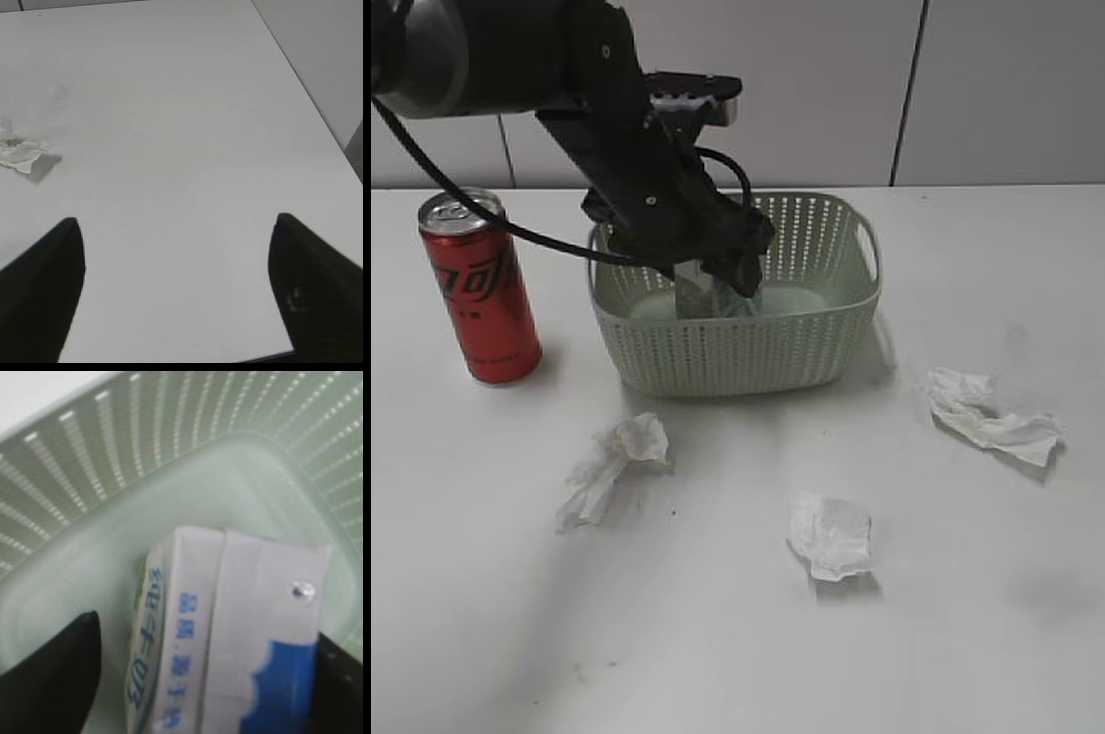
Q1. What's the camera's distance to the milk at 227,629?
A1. approx. 3.1 inches

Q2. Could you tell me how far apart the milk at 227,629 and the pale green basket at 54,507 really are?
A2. approx. 4.2 inches

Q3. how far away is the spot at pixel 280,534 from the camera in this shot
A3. approx. 7.8 inches

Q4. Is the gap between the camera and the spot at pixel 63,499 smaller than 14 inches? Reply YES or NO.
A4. YES

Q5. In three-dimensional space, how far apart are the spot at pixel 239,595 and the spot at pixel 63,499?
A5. approx. 4.0 inches

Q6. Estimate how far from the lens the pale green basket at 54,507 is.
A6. approx. 6.2 inches

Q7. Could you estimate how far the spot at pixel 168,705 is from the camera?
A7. approx. 3.1 inches

